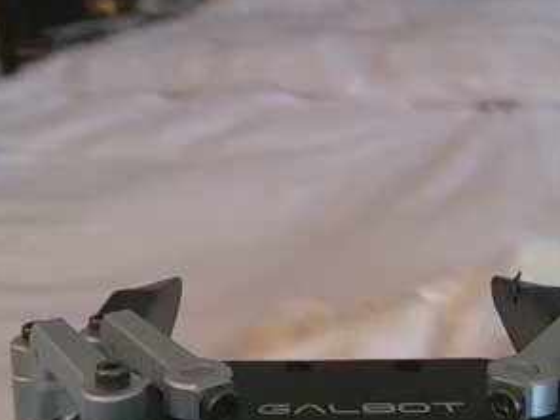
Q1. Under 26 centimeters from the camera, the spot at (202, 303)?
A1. no

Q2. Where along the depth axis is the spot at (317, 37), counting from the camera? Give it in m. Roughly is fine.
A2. Looks like 1.18 meters.

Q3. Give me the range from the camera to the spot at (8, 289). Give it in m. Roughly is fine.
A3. 0.64 meters, roughly.

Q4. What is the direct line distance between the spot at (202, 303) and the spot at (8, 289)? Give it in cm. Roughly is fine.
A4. ~18 centimeters

